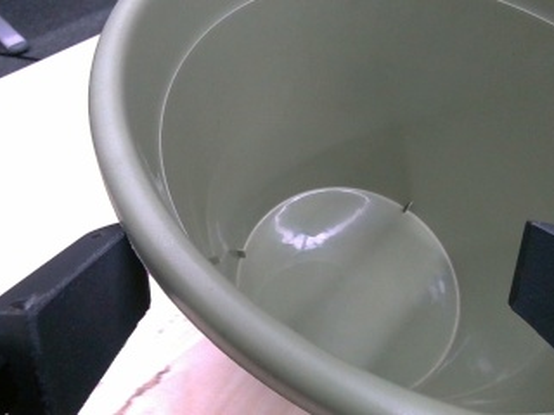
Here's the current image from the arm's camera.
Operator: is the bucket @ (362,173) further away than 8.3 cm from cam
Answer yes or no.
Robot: yes
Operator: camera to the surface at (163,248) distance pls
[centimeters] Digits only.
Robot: 7.1
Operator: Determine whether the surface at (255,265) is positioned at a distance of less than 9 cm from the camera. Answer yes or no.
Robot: no
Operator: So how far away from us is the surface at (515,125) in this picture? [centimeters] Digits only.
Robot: 17.2
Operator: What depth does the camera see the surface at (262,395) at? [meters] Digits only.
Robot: 0.239
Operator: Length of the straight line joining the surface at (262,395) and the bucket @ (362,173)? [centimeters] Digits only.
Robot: 15.3
